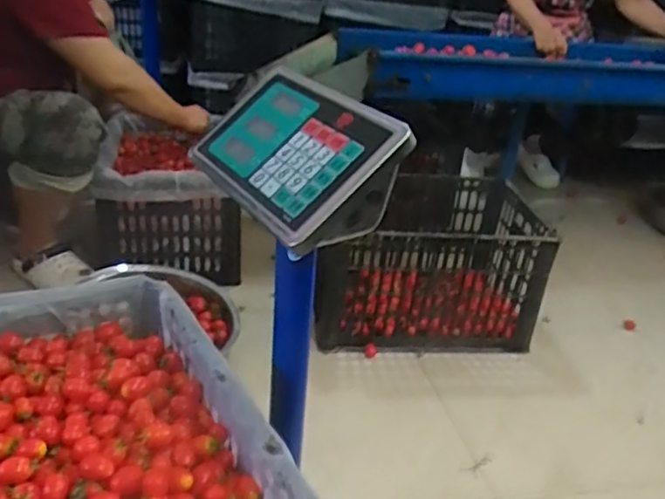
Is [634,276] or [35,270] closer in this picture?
[35,270]

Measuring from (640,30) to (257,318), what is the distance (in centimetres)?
173.3

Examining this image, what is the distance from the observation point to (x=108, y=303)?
0.806 m

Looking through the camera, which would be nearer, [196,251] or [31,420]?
[31,420]

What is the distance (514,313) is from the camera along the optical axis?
139.7cm

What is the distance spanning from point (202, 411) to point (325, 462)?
389mm

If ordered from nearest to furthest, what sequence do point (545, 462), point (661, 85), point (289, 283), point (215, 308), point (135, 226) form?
point (289, 283), point (545, 462), point (215, 308), point (135, 226), point (661, 85)

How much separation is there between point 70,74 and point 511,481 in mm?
1219

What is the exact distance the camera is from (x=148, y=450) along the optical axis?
2.017ft

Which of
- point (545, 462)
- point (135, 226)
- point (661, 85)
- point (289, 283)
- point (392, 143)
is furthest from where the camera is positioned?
point (661, 85)

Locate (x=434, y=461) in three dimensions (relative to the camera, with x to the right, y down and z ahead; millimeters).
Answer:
(176, 367, 1082)

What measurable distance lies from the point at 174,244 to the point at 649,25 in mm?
1766

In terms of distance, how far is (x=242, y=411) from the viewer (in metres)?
0.633

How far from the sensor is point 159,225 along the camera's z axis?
4.821ft

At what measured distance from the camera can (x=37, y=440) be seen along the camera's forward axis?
59.6 cm

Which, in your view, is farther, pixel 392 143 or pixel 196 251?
pixel 196 251

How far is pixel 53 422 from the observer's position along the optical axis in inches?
25.34

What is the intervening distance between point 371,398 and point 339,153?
74.3 centimetres

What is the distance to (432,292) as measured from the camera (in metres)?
1.338

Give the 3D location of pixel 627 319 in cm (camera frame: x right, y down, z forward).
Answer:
(73.8, 17.6, 156.7)

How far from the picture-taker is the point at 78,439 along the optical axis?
1.980 feet

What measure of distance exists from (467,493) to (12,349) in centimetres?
72.5

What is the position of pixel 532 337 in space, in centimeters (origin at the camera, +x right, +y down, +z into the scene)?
(45.6, 20.0, 142.3)
